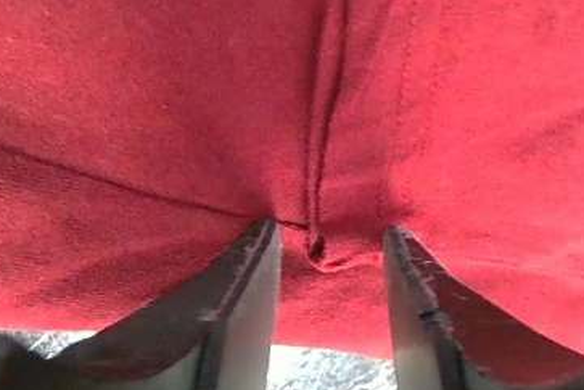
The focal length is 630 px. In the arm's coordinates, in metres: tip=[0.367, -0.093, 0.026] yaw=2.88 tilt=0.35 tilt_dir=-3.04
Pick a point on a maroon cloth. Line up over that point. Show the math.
Maroon cloth: at (520, 15)
Going straight down, the gripper lands at: (325, 228)
Error right in the image ~ 0.044 m
Error up in the image ~ 0.049 m
Image right, in the arm's axes = (cos(yaw), sin(yaw)) = (cos(2.88), sin(2.88)) = (-0.966, 0.259)
Image up, in the arm's axes = (-sin(yaw), cos(yaw)) = (-0.259, -0.966)
Move = error right * image right + error up * image up = 0.044 * (-0.966, 0.259) + 0.049 * (-0.259, -0.966) = (-0.055, -0.036) m
Goal = tip + move = (0.367, -0.093) + (-0.055, -0.036) = (0.312, -0.129) m
Length of the move = sqrt((-0.055)**2 + (-0.036)**2) = 0.066 m
Lined up to begin with (within 0.02 m)? 0.066 >= 0.02, so no
